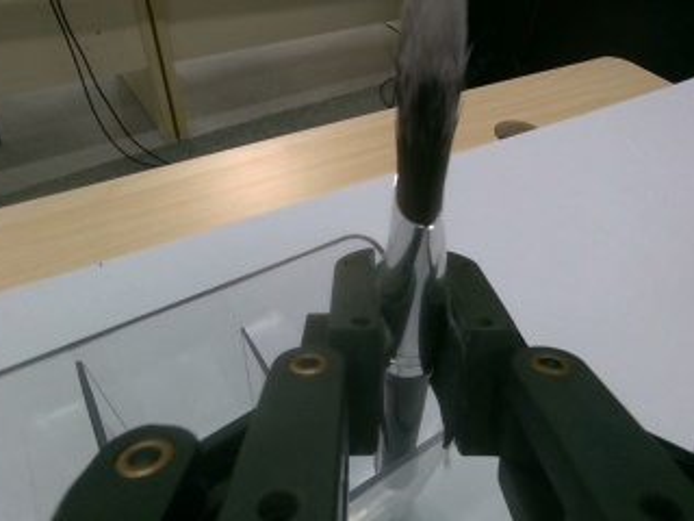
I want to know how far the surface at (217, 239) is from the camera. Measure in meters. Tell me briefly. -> Maybe 0.275m.
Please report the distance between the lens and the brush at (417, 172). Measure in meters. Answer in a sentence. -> It's 0.070m away.
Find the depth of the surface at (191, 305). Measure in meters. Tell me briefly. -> About 0.125m.
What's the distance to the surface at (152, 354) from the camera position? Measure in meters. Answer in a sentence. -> It's roughly 0.123m from the lens.
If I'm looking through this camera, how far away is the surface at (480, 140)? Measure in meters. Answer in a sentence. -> That's 0.411m.
